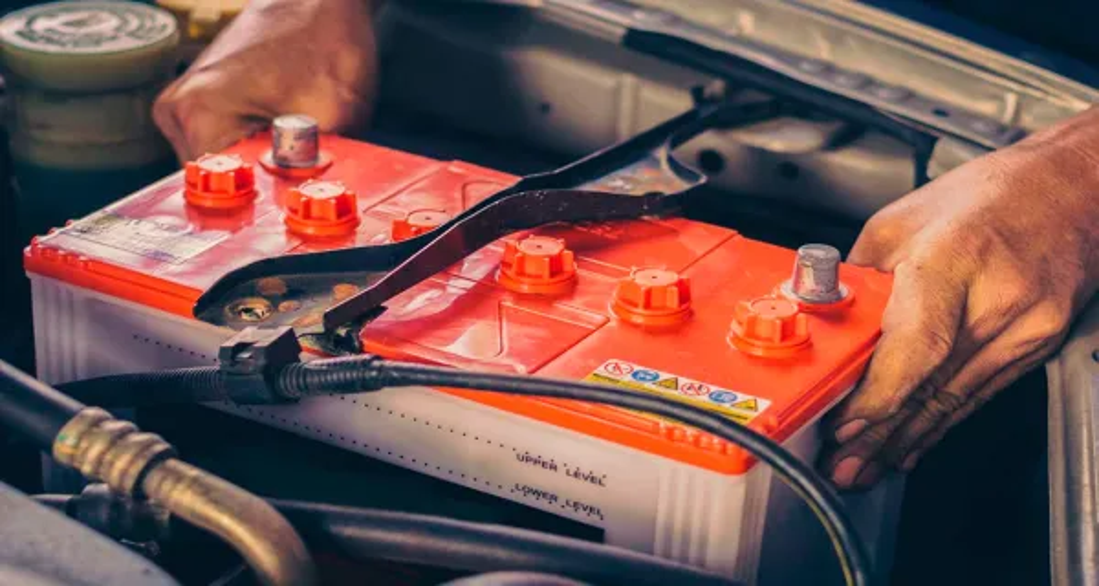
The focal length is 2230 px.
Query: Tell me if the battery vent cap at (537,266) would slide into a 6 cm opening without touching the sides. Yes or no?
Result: Yes.
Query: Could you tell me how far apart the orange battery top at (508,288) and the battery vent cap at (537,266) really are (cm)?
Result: 1.3 cm.
